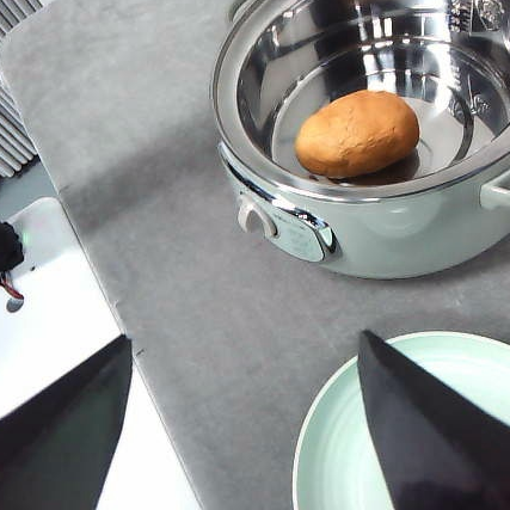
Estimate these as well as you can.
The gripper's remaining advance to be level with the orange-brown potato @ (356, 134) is two hundred eighty-two millimetres.
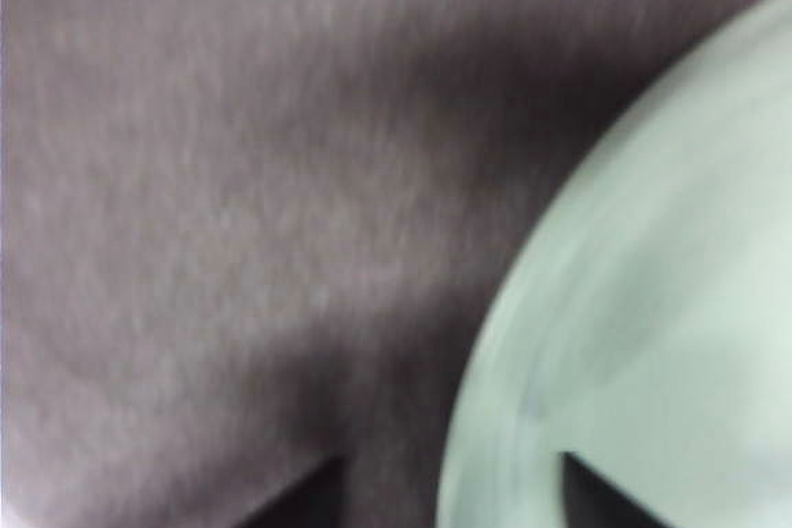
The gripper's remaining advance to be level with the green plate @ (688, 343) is eighteen millimetres.
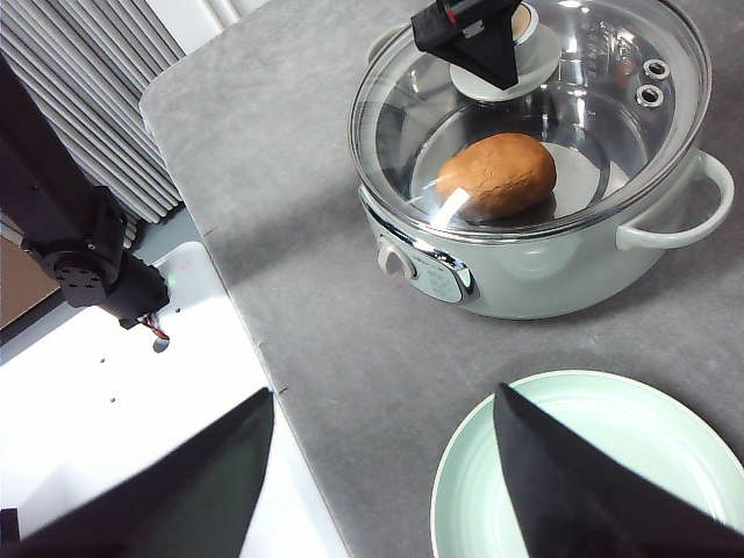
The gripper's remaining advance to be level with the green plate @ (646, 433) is one hundred ninety-one millimetres.
